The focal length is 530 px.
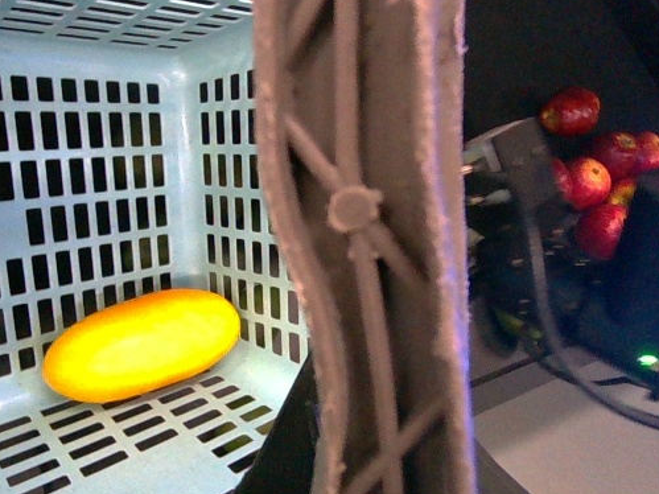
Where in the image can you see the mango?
(143,344)

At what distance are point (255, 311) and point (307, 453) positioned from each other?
10.06 inches

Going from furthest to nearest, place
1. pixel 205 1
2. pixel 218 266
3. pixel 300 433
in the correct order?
pixel 218 266 > pixel 205 1 > pixel 300 433

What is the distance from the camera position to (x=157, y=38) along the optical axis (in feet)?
0.940

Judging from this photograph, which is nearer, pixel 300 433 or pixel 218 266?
pixel 300 433

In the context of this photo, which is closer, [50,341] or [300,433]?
[300,433]

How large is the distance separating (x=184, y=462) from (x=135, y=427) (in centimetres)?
4.1

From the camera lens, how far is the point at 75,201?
0.296m

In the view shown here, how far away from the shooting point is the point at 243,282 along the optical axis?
0.329 meters

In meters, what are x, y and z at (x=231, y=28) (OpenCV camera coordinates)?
(-0.053, -0.118, 0.279)

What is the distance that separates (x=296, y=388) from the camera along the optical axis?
0.081 metres

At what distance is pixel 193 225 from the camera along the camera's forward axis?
343 millimetres

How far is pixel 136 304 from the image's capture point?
1.010 ft

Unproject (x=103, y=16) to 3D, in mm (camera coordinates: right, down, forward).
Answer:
(-106, -109, 240)

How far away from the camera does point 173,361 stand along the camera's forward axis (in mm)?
297

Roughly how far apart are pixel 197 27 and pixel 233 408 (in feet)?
0.684

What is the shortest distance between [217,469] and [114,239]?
150 millimetres

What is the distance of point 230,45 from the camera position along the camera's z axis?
0.292 meters
